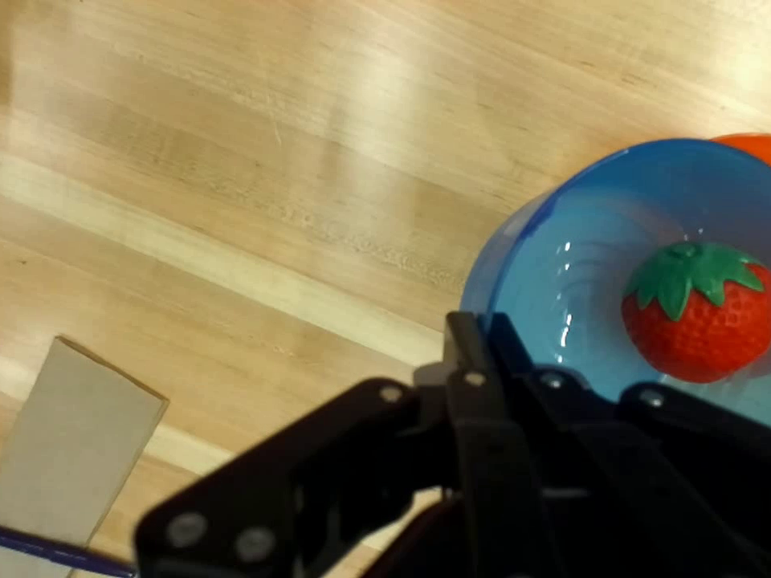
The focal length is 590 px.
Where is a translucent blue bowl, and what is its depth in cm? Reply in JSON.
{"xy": [683, 189], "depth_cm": 18.8}
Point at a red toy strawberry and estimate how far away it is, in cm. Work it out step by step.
Position in the image: (701, 291)
Edges: (696, 382), (702, 243)
Span in the image = sqrt((702 - 696)**2 + (382 - 243)**2) = 139 px
Real span ~ 4.5 cm
Depth = focal length * real span / span in the image = 590 * 4.5 / 139 = 19.1 cm
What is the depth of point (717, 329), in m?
0.18
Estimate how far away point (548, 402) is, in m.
0.12
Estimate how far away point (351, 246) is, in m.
0.34
